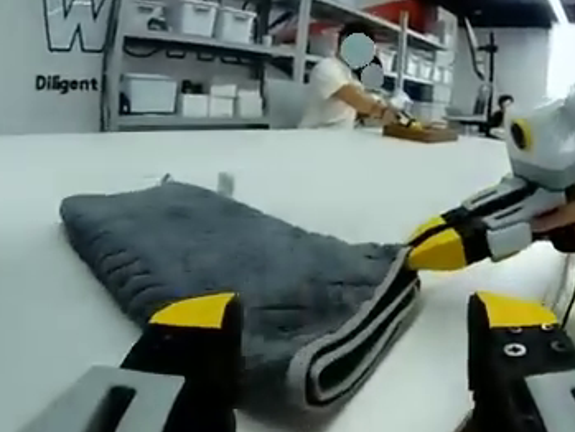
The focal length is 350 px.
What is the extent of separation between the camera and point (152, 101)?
2332mm

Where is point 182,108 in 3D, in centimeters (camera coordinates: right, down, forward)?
(-82.1, -77.4, 247.0)

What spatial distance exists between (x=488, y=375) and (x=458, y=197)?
0.56 m

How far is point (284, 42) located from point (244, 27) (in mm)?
752

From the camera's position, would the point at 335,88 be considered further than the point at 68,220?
Yes

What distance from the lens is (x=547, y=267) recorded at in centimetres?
29.4

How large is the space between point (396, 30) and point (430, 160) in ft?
10.88

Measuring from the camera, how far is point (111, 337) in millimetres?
203

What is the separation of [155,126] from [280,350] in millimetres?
2538

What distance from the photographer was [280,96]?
2.26 meters

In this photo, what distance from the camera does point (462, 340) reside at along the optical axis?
0.698ft

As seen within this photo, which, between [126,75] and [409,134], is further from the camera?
[126,75]

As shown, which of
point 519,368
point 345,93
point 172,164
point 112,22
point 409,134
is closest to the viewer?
point 519,368

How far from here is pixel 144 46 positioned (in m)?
2.32

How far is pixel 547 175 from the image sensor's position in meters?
0.20

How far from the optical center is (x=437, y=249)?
237 mm

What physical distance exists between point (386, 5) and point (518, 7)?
8.457ft

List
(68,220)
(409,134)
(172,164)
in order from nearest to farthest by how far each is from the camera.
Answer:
(68,220)
(172,164)
(409,134)

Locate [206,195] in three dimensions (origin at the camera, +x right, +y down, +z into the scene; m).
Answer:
(-0.099, -0.022, 0.417)

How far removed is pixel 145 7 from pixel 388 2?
349.1 cm

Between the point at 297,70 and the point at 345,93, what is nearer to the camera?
the point at 345,93

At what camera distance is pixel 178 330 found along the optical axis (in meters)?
0.10

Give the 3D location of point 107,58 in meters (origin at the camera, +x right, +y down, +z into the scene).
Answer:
(-1.438, -1.094, 2.224)
